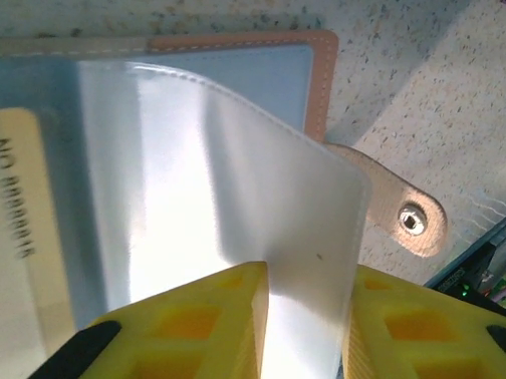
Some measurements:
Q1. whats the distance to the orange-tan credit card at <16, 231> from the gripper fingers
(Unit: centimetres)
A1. 6.1 cm

